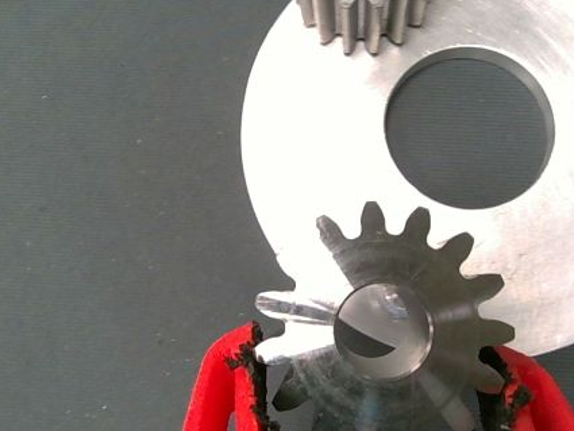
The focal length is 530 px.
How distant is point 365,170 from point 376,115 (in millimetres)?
18

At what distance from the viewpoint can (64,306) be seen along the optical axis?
0.164m

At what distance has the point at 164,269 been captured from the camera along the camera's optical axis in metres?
0.162

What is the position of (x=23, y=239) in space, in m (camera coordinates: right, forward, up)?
(-0.082, 0.168, -0.008)

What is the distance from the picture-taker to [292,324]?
8.3cm

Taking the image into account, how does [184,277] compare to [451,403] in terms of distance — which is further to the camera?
[184,277]

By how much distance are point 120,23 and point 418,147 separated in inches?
4.17

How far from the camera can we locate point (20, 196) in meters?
0.171

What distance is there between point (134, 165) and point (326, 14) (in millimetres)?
75

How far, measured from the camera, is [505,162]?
15.6 centimetres

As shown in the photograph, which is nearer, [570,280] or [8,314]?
[570,280]

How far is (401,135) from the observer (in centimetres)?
16.2

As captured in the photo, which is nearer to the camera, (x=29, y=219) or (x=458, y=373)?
(x=458, y=373)

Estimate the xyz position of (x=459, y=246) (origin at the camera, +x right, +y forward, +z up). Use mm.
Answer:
(29, 85, -5)

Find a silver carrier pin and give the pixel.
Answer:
(382,330)

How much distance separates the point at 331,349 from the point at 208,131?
0.345 feet

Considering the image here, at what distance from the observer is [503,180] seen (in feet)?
0.509

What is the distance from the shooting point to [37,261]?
0.167m

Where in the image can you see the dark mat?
(41, 164)
